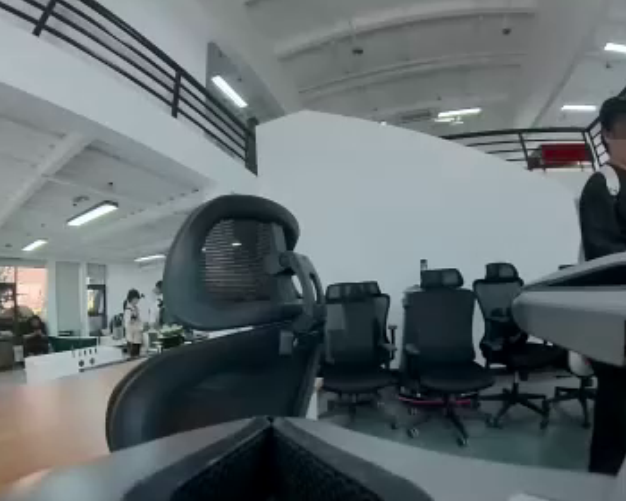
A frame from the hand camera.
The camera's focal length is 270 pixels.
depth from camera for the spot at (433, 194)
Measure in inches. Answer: 113.7 in.
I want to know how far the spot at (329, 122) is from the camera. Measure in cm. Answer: 337.3 cm.
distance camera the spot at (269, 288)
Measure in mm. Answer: 353 mm.
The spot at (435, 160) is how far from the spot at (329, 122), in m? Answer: 1.362 m.
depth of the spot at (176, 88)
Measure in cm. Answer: 231.1 cm.
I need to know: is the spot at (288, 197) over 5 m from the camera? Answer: No.
